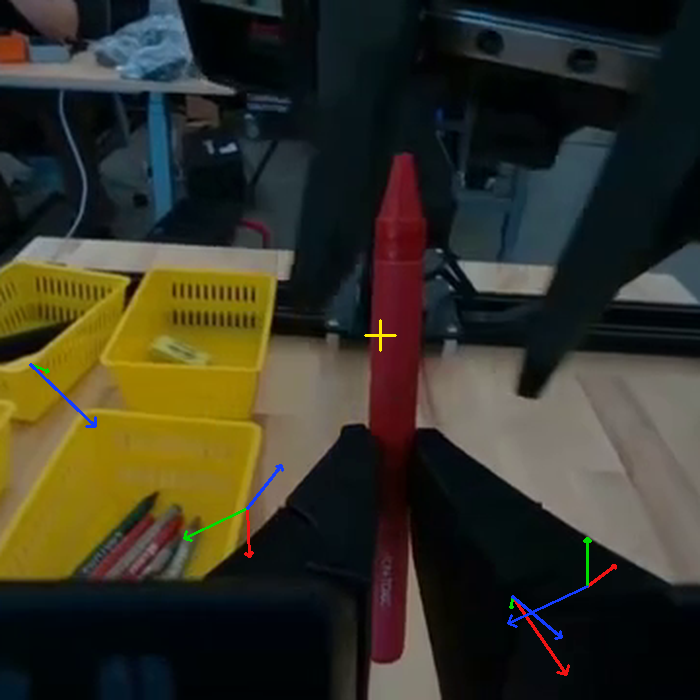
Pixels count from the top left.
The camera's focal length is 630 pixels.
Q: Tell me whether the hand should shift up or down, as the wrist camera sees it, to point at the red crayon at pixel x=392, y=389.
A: Up, in its own frame.
